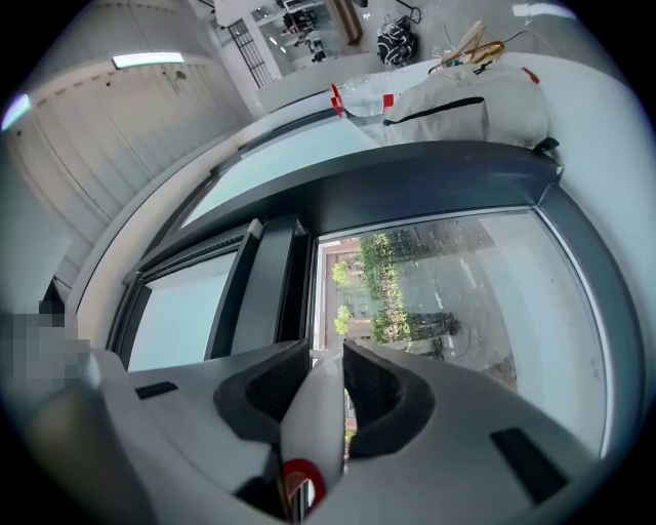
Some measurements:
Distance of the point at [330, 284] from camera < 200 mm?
no
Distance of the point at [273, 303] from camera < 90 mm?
no
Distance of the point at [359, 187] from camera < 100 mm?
no
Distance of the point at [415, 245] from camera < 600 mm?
yes
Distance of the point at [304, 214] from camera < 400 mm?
yes
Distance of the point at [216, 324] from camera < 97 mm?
no
